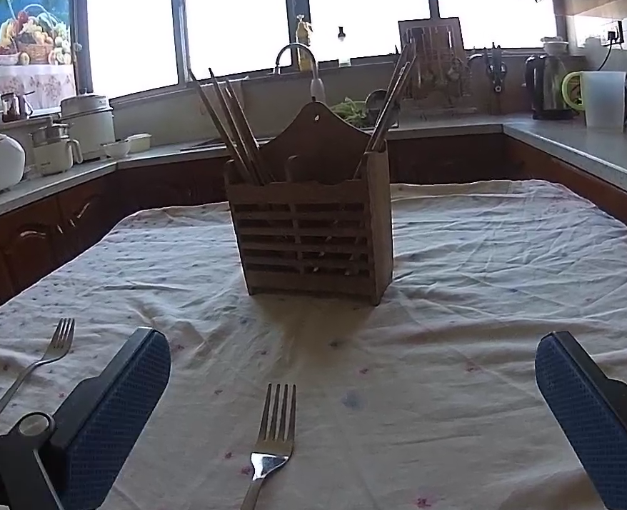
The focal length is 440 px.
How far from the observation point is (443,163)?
1.356 metres

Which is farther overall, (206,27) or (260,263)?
(206,27)

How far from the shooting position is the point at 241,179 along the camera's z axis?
431 mm

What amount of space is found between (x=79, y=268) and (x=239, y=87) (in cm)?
154.3

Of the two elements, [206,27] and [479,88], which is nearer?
[479,88]

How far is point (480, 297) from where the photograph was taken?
0.377 m

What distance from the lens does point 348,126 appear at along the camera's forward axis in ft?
1.371

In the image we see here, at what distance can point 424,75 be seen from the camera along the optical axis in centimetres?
160.0

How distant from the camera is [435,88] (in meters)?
1.615

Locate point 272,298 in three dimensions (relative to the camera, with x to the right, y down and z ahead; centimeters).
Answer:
(-4.1, 4.4, 43.7)

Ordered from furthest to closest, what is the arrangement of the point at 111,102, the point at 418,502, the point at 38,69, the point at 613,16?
1. the point at 111,102
2. the point at 38,69
3. the point at 613,16
4. the point at 418,502

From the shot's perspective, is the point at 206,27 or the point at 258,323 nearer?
the point at 258,323

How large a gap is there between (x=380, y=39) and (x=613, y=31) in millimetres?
1084

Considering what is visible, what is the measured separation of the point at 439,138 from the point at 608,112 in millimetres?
561

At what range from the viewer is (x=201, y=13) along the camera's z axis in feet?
6.657

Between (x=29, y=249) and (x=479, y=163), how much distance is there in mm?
1445

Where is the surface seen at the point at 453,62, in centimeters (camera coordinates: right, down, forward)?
(55.4, -75.8, 156.4)

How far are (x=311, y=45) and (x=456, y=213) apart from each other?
1.544 meters

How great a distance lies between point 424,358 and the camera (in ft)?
1.021

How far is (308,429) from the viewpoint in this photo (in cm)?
25.7

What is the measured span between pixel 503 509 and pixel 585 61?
6.701ft

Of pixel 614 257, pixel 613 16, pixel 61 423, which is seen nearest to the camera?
pixel 61 423

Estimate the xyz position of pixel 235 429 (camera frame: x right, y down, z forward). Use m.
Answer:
(-0.051, 0.112, 0.263)
